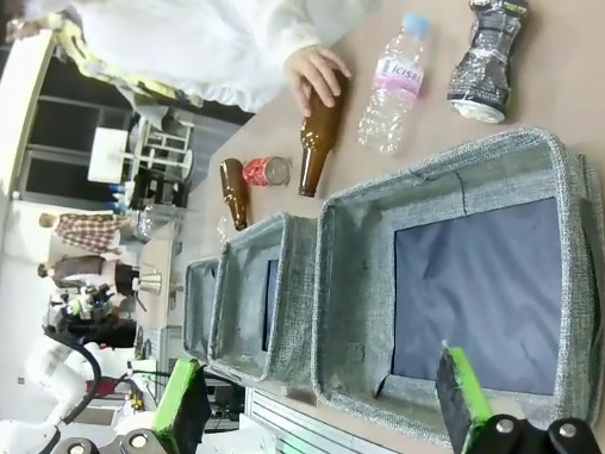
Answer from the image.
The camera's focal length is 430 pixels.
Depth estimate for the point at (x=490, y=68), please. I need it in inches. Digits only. 13.6
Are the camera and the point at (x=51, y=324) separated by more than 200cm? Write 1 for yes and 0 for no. 0
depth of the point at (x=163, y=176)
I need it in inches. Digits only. 198.4
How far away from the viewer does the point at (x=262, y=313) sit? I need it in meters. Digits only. 0.753
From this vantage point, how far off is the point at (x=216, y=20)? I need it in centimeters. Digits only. 78.2
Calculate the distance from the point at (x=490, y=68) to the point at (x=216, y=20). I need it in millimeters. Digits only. 614
